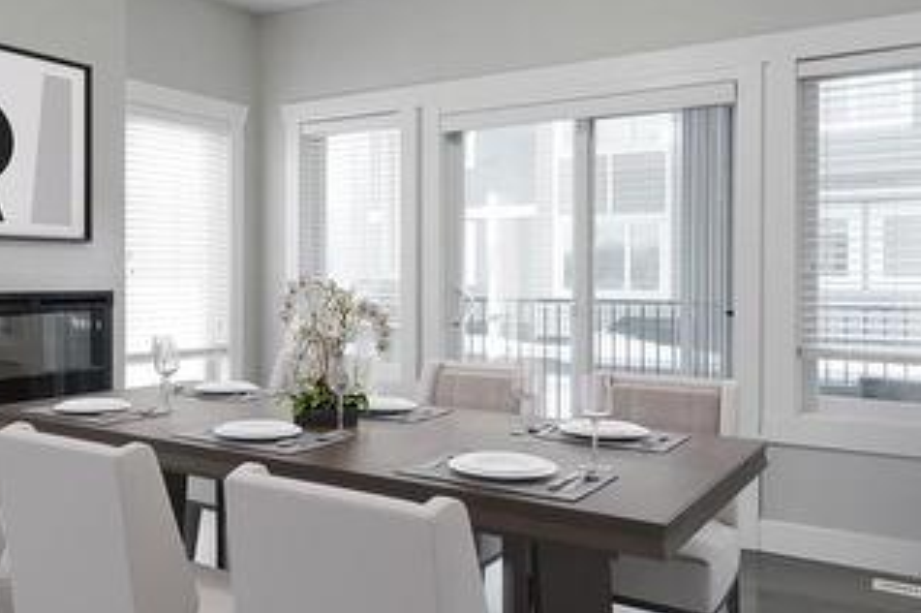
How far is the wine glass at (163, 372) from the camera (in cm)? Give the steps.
Edges: (158, 334), (171, 409)
True size ~ 23.0 cm
Apparent size = sqrt((171 - 158)**2 + (409 - 334)**2) = 76 px
Focal length ~ 890 px
Depth = focal length * true size / apparent size = 890 * 23.0 / 76 = 269.3 cm
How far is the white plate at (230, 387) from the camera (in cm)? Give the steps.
Edges: (191, 392), (260, 388)
True size ~ 24.1 cm
Apparent size = sqrt((260 - 191)**2 + (392 - 388)**2) = 69 px
Depth = focal length * true size / apparent size = 890 * 24.1 / 69 = 310.9 cm
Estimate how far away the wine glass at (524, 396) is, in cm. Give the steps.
Edges: (523, 359), (526, 432)
True size ~ 22.7 cm
Apparent size = sqrt((526 - 523)**2 + (432 - 359)**2) = 73 px
Depth = focal length * true size / apparent size = 890 * 22.7 / 73 = 276.8 cm
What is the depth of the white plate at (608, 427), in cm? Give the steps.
Edges: (557, 428), (650, 431)
True size ~ 24.3 cm
Apparent size = sqrt((650 - 557)**2 + (431 - 428)**2) = 93 px
Depth = focal length * true size / apparent size = 890 * 24.3 / 93 = 232.5 cm
